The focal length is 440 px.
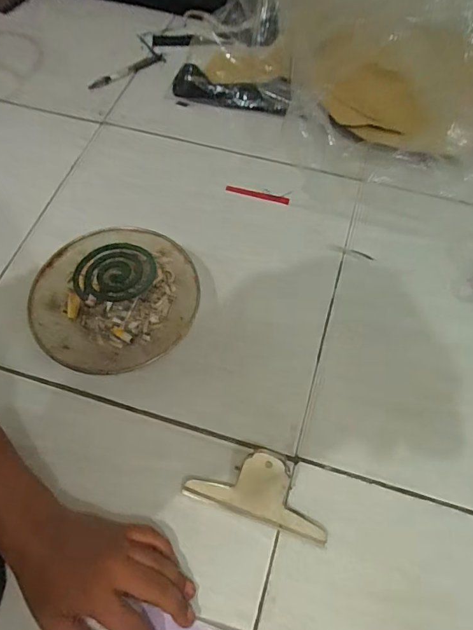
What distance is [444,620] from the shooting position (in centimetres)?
38.1

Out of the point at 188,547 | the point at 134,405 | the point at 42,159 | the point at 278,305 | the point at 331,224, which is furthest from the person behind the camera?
the point at 42,159

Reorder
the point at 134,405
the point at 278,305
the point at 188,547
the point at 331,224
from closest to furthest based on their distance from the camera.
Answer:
the point at 188,547 < the point at 134,405 < the point at 278,305 < the point at 331,224

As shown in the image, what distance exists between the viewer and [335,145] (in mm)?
610

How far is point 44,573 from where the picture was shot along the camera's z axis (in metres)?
0.356

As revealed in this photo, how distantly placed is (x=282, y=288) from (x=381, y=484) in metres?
0.239

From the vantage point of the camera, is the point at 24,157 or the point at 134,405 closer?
the point at 134,405

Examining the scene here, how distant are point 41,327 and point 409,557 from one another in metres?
0.424

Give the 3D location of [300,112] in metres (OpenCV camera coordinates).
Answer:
(0.094, -0.300, 0.657)

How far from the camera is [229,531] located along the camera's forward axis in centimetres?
41.8

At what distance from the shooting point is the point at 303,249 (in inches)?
22.34

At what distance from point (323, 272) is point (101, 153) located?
1.210ft

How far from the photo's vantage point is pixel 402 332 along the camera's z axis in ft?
1.677

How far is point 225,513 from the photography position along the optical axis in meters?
0.422

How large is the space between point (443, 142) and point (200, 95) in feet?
1.184

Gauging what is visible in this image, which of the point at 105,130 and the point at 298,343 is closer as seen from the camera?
the point at 298,343

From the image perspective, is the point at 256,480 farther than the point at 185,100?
No

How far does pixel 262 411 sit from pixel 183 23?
27.35 inches

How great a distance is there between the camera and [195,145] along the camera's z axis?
0.654m

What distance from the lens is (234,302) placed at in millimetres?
528

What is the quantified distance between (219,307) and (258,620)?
312mm

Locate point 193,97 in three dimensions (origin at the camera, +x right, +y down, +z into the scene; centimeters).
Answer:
(-6.6, -33.5, 68.5)

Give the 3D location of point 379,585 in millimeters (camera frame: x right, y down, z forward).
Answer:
(129, 245, 398)
